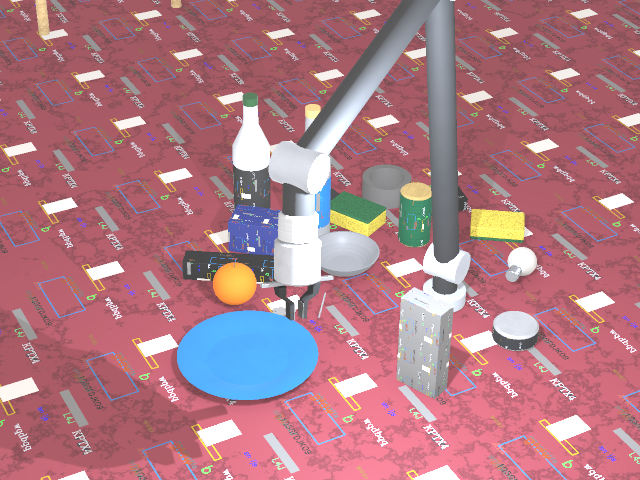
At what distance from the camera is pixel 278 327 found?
2.520 metres

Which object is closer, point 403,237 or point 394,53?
point 394,53

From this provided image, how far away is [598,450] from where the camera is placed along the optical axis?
2.271m

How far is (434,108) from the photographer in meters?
2.284

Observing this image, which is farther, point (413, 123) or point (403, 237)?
point (413, 123)

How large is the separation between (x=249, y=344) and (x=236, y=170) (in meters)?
0.415

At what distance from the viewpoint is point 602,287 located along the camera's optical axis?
265.7cm

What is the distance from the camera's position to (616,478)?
2.217 m

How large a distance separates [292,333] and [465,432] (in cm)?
39.3

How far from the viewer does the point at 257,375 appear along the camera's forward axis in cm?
241.6

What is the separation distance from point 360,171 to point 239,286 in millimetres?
575

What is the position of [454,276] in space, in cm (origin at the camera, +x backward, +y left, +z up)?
(-252.2, -25.2, -6.8)

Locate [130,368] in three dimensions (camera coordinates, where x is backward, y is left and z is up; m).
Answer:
(-2.434, 0.343, -0.232)

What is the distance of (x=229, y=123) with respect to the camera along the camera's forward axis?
10.441 ft

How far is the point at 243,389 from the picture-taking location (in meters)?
2.375

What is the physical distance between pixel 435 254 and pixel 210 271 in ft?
1.473

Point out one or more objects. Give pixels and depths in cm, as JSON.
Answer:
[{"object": "box", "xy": [213, 261], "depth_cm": 264.3}, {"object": "bottle", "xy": [251, 159], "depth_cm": 270.1}]

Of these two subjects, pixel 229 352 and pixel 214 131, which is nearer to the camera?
pixel 229 352
